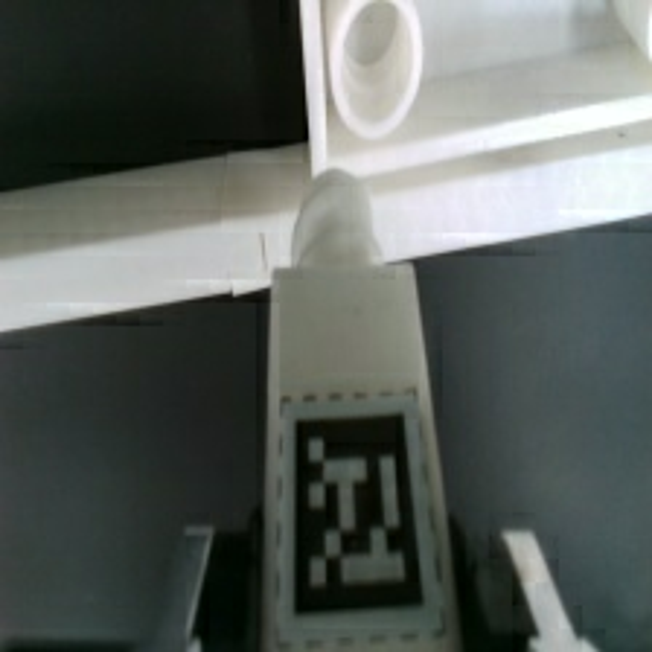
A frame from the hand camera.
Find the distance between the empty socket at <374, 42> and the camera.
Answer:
Approx. 18.4 centimetres.
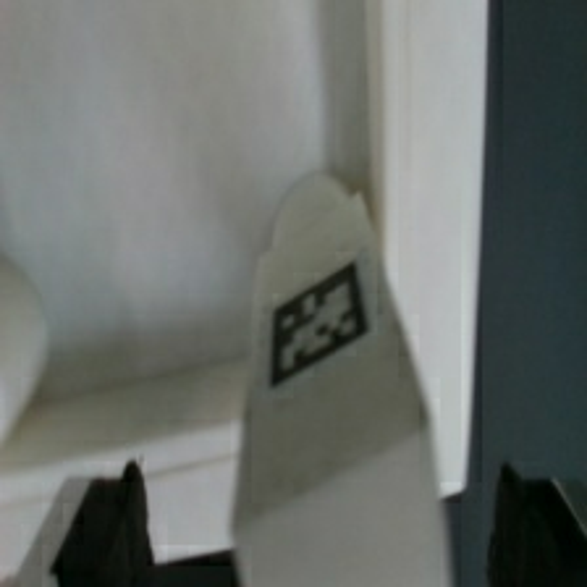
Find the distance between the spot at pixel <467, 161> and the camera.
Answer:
Approx. 11.9 centimetres.
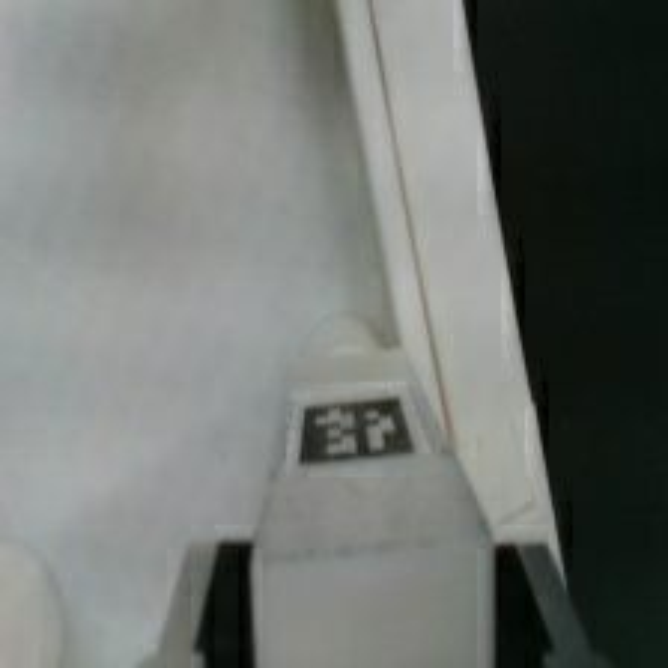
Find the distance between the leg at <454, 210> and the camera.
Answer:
Approx. 11.7 centimetres.
